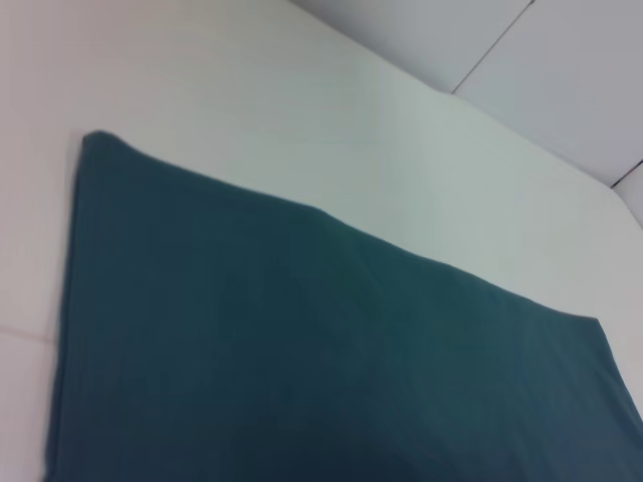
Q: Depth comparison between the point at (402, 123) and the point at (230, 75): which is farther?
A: The point at (402, 123)
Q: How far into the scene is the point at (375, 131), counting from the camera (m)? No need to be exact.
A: 0.65 metres
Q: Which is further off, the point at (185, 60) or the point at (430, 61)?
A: The point at (430, 61)
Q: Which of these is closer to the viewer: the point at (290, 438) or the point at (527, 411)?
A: The point at (290, 438)
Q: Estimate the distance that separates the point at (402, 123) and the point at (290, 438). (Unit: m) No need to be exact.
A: 0.46 metres
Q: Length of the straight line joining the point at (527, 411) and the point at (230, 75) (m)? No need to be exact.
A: 0.37 metres
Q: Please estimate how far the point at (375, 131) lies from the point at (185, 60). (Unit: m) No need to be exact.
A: 0.22 metres
